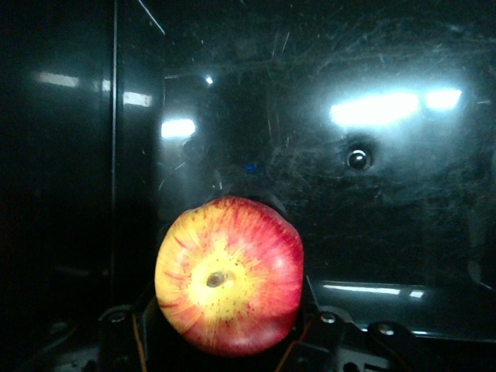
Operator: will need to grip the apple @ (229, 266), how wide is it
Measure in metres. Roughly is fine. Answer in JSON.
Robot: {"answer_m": 0.06}
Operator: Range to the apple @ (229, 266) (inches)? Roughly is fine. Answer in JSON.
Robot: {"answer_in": 5}
